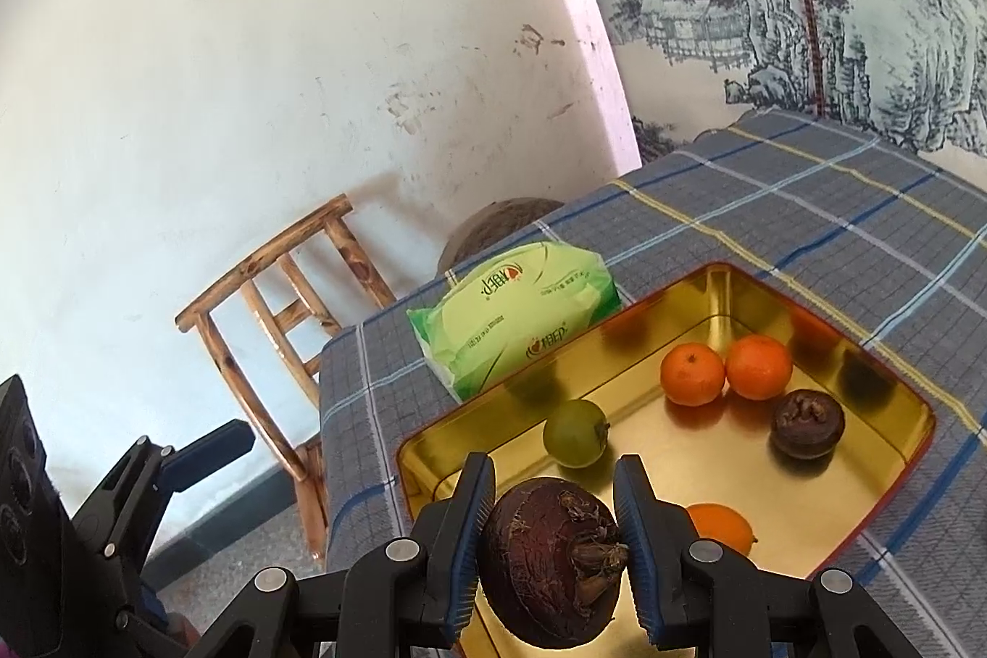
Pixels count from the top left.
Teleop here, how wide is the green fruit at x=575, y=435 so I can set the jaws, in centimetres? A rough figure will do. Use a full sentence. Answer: The width across the green fruit at x=575, y=435 works out to 4 cm.
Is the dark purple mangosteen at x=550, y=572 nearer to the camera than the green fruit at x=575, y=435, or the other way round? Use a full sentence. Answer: When the green fruit at x=575, y=435 and the dark purple mangosteen at x=550, y=572 are compared by distance to the camera, the closer is the dark purple mangosteen.
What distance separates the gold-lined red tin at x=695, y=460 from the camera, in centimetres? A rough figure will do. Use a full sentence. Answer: The camera is separated from the gold-lined red tin at x=695, y=460 by 24 cm.
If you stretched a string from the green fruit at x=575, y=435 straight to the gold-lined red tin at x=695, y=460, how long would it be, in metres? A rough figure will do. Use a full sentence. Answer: The actual distance between the green fruit at x=575, y=435 and the gold-lined red tin at x=695, y=460 is close to 0.07 m.
